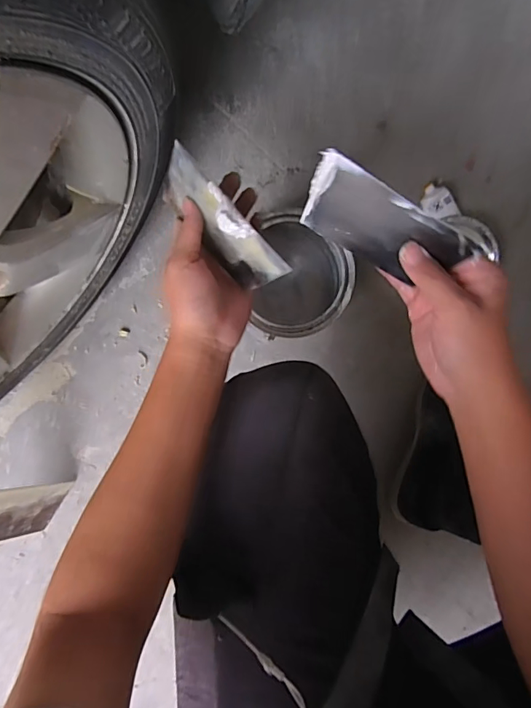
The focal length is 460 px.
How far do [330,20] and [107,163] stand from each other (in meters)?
0.463

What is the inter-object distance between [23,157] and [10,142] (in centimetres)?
2.0

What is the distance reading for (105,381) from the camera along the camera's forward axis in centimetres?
68.2

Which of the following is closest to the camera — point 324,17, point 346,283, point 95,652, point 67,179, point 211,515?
point 95,652

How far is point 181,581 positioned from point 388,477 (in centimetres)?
43.6

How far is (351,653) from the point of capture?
1.219ft

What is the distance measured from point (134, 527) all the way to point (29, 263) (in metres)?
0.269

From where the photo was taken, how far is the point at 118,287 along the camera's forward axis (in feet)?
2.212

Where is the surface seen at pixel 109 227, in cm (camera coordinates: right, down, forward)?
(-17.8, -14.4, 51.9)

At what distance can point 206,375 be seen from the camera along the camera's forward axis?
38.8 cm

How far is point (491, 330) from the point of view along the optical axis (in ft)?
1.052

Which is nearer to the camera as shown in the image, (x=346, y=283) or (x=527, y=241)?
(x=346, y=283)

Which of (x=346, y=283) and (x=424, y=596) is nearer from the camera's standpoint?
(x=346, y=283)

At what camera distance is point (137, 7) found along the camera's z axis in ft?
0.951

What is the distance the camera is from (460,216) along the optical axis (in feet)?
2.227

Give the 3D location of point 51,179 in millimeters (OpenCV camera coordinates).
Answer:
(-221, -180, 472)

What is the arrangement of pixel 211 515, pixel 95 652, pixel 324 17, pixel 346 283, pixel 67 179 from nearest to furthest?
pixel 95 652 → pixel 211 515 → pixel 67 179 → pixel 346 283 → pixel 324 17

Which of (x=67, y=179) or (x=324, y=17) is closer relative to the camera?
(x=67, y=179)

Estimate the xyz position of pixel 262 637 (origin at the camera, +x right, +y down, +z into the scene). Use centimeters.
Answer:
(-0.2, 22.0, 35.5)

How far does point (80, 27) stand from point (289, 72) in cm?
49.9

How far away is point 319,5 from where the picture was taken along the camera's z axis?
2.187 ft

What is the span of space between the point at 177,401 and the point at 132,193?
0.257m

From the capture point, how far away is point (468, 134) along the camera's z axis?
704mm
